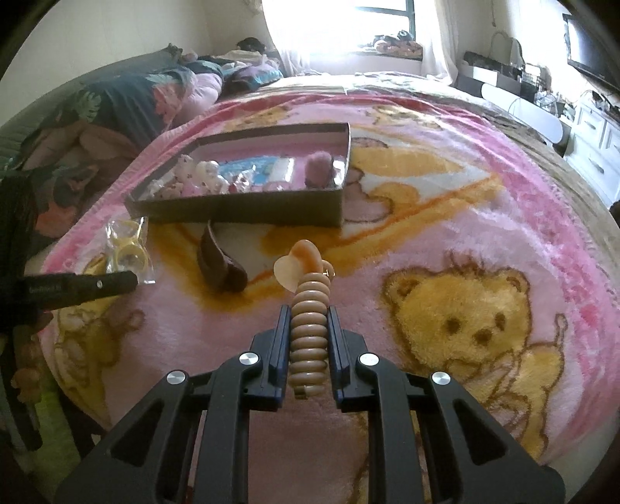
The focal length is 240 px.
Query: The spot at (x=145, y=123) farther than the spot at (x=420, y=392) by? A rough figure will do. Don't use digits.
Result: four hundred one millimetres
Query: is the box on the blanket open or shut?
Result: open at the top
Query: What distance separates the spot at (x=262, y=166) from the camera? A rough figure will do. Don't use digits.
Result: three hundred twenty-seven millimetres
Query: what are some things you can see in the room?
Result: a bed with a pink blanket, an open box, pillows, a window, curtains, white drawers and a gripper
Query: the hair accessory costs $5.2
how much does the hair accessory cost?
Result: the hair accessory costs $5.2.
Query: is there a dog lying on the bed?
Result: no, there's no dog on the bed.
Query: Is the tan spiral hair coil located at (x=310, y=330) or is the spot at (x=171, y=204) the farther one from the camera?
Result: the spot at (x=171, y=204)
